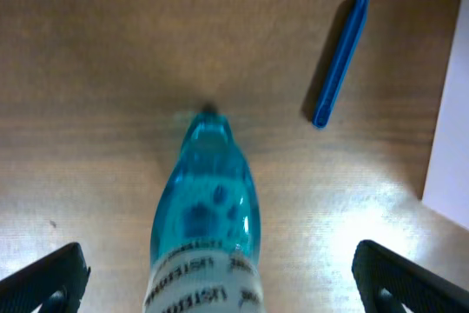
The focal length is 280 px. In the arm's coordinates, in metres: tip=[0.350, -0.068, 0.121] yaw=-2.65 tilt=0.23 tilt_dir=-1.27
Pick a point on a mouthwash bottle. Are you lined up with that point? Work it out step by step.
Mouthwash bottle: pixel (206, 234)
Where the gripper would land: (214, 161)
Offset right in the image ≈ -0.005 m
Offset up in the image ≈ 0.013 m (measured parallel to the ground, though from here the point appears below the landing spot)
Image right, in the arm's axes = (cos(yaw), sin(yaw)) = (cos(-2.65), sin(-2.65)) = (-0.882, -0.472)
Image up, in the arm's axes = (-sin(yaw), cos(yaw)) = (0.472, -0.882)
Move = offset right × image right + offset up × image up = -0.005 × (-0.882, -0.472) + 0.013 × (0.472, -0.882) = (0.011, -0.009) m
New position = tip + move = (0.350, -0.068) + (0.011, -0.009) = (0.361, -0.077) m
Length of the move = √(0.011² + (-0.009)²) = 0.014 m
Lined up (within 0.02 m)? 0.014 < 0.02, so yes
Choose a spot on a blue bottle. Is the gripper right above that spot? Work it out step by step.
Blue bottle: pixel (208, 209)
Where the gripper would land: (214, 161)
Offset right in the image ≈ -0.003 m
Offset up in the image ≈ 0.019 m (measured parallel to the ground, though from here the point appears below the landing spot)
Image right, in the arm's axes = (cos(yaw), sin(yaw)) = (cos(-2.65), sin(-2.65)) = (-0.882, -0.472)
Image up, in the arm's axes = (-sin(yaw), cos(yaw)) = (0.472, -0.882)
Move = offset right × image right + offset up × image up = -0.003 × (-0.882, -0.472) + 0.019 × (0.472, -0.882) = (0.012, -0.015) m
New position = tip + move = (0.350, -0.068) + (0.012, -0.015) = (0.362, -0.083) m
Length of the move = √(0.012² + (-0.015)²) = 0.019 m
Lined up (within 0.02 m)? 0.019 < 0.02, so yes
